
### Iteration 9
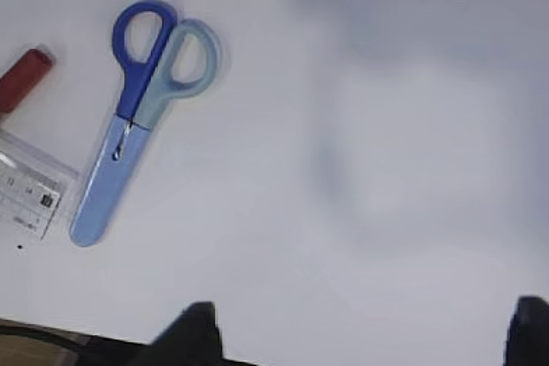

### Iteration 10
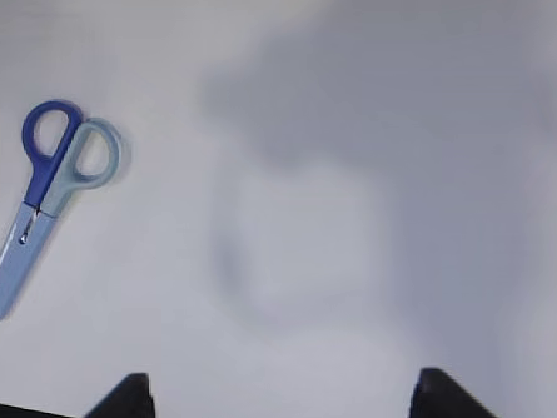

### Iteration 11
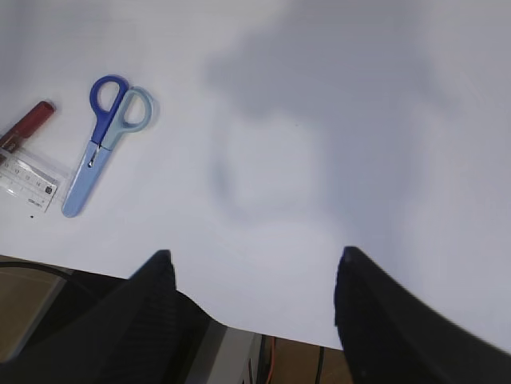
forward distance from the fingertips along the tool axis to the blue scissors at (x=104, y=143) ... 8 inches
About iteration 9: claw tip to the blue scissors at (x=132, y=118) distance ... 9 inches
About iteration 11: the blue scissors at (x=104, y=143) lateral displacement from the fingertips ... left: 5 inches
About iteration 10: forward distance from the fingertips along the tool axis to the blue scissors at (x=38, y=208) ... 8 inches
